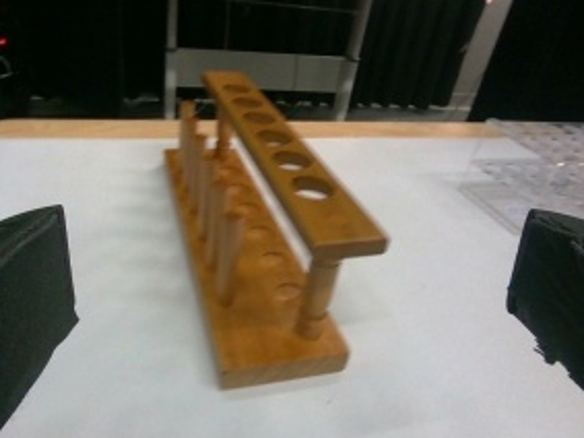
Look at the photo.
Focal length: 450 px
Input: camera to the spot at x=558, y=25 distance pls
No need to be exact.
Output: 138 cm.
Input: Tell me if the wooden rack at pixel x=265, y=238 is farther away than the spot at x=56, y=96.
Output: No.
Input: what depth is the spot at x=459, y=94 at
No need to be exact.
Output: 282 cm.
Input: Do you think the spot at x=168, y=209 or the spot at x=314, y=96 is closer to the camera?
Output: The spot at x=168, y=209.
